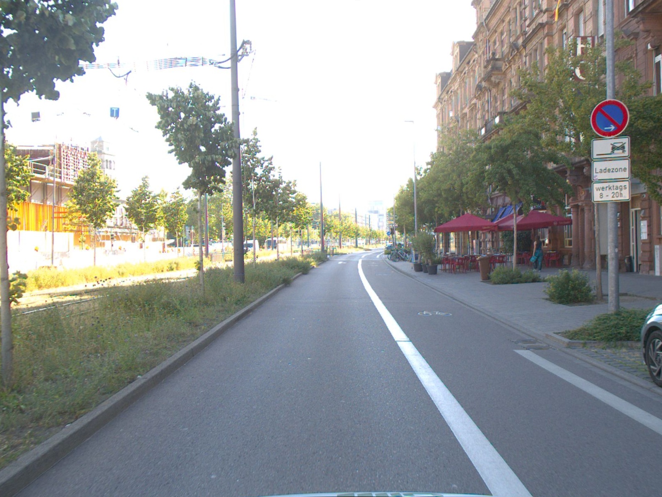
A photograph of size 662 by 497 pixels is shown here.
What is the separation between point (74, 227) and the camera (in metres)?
63.7

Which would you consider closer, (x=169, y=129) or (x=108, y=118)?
(x=169, y=129)

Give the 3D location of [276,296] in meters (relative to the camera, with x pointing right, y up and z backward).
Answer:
(-1.72, -1.44, -21.16)

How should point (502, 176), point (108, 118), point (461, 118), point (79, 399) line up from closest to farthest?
1. point (79, 399)
2. point (108, 118)
3. point (502, 176)
4. point (461, 118)

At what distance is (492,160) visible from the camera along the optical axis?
2549cm

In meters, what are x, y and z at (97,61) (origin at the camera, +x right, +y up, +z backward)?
(-2.30, 1.75, -6.67)

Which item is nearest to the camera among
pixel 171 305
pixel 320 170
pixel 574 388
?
pixel 574 388

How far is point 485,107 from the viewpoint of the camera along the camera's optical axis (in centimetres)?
5023

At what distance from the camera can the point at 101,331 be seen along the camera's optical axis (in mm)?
10489

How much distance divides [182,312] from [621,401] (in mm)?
8426

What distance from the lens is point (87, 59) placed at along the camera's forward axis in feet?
22.4

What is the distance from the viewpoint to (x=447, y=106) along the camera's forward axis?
6816 centimetres

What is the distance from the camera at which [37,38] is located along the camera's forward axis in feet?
21.1

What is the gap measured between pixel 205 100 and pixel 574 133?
937 centimetres

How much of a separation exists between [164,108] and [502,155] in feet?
44.8

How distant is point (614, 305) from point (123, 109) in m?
15.6

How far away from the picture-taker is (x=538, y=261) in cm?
3015

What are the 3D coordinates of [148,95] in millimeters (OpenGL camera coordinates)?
(-4407, 3529, -16333)

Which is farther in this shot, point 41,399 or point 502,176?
point 502,176

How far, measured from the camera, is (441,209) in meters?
37.6

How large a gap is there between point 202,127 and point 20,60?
9809 millimetres

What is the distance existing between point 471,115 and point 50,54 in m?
52.5

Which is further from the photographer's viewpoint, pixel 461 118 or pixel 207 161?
pixel 461 118
